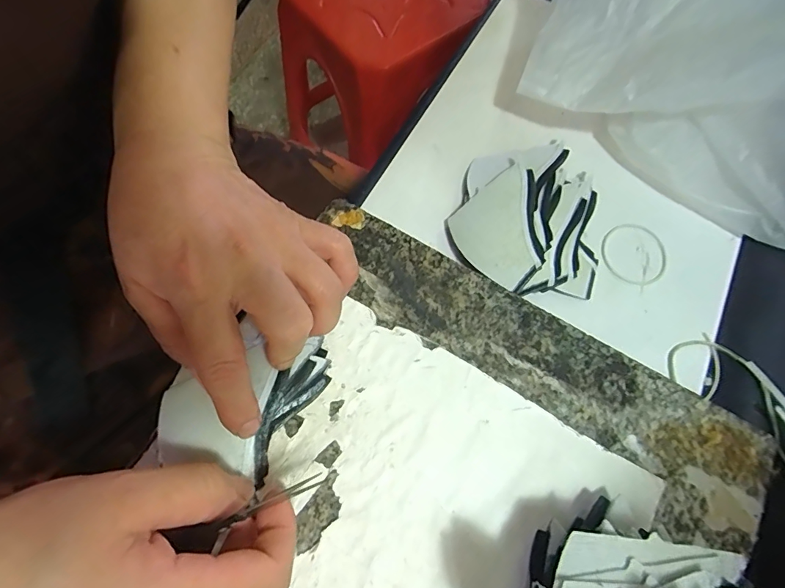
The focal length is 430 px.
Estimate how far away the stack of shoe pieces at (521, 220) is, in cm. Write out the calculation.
Endpoints: (521, 150), (521, 295)
Real size ≈ 10.3 cm
Apparent size = 295 - 150 = 145 px
Distance = focal length · real size / apparent size = 430 · 10.3 / 145 = 30.5 cm
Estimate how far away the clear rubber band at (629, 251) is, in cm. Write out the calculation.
Endpoints: (599, 255), (667, 255)
Real size ≈ 4.9 cm
Apparent size = 667 - 599 = 68 px
Distance = focal length · real size / apparent size = 430 · 4.9 / 68 = 31.0 cm
